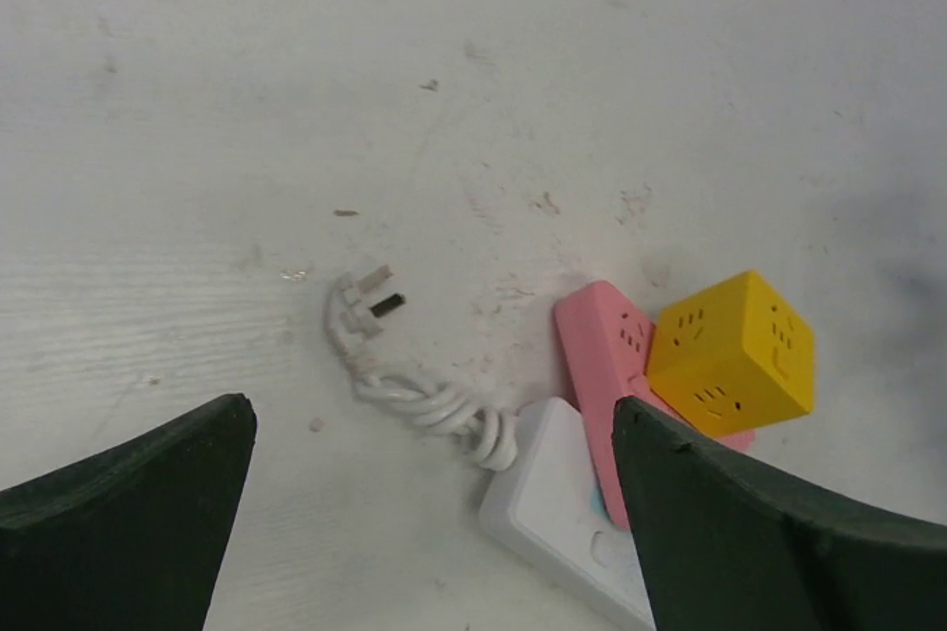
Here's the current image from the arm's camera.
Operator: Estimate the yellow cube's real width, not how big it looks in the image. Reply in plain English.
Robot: Just about 9.2 centimeters.
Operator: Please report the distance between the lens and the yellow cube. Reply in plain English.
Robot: 29.7 centimeters, roughly.
